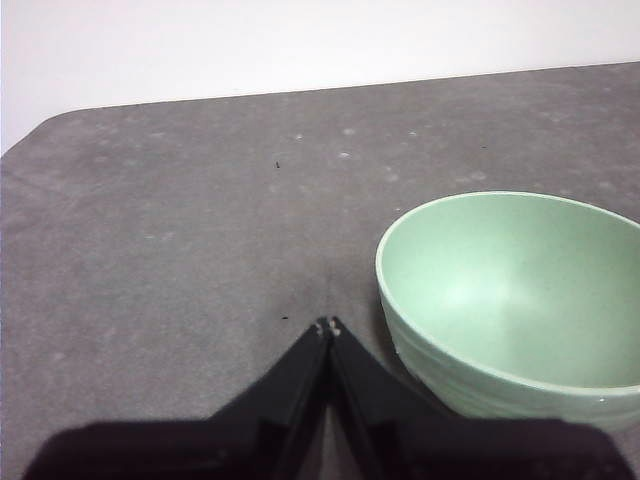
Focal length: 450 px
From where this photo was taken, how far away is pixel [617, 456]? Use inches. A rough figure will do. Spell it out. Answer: Two inches.
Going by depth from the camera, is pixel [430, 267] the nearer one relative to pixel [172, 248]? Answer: Yes.
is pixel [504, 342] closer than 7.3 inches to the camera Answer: No.
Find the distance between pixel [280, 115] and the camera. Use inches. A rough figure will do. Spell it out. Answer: Twenty-six inches.
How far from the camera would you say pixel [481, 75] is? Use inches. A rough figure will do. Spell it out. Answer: Thirty-one inches.
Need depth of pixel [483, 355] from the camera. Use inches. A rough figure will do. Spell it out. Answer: Eleven inches.
